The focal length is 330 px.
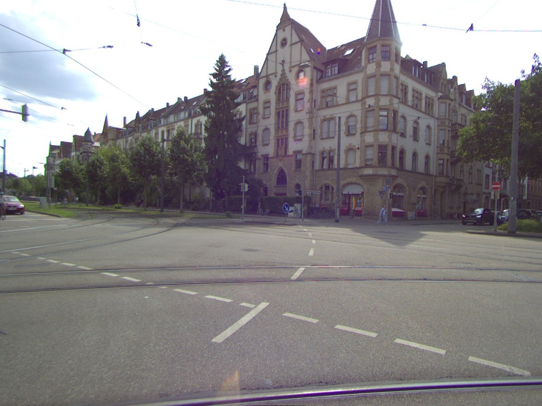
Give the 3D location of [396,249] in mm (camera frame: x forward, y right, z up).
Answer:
(10823, 4129, -1456)

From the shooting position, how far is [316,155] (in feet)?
132

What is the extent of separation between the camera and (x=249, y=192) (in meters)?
44.8

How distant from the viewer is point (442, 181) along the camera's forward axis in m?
42.5

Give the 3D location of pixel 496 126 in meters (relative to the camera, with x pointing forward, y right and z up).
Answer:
(24.10, 16.55, 5.41)

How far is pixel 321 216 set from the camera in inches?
1323

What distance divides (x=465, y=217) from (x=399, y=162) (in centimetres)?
878

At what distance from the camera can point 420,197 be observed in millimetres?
41456

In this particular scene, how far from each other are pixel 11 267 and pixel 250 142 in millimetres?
40738

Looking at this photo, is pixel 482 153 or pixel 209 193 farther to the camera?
pixel 209 193

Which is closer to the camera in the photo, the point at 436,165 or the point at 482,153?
the point at 482,153

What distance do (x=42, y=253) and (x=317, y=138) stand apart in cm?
3469

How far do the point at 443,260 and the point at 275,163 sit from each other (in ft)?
116

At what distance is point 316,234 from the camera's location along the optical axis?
14922 millimetres

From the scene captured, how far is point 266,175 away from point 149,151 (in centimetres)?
1488

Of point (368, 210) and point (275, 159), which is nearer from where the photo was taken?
point (368, 210)

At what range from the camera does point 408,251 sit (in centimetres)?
1019

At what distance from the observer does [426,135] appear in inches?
1630

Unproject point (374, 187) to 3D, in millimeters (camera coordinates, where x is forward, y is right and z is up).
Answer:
(34669, 10843, 1550)

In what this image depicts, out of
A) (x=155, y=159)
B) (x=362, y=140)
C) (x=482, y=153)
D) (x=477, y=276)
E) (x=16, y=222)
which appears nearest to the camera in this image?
(x=477, y=276)

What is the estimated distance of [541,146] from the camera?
24.7m

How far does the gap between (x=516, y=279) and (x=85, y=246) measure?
10.9 m

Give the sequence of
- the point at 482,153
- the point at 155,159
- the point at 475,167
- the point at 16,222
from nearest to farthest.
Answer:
the point at 16,222
the point at 482,153
the point at 155,159
the point at 475,167
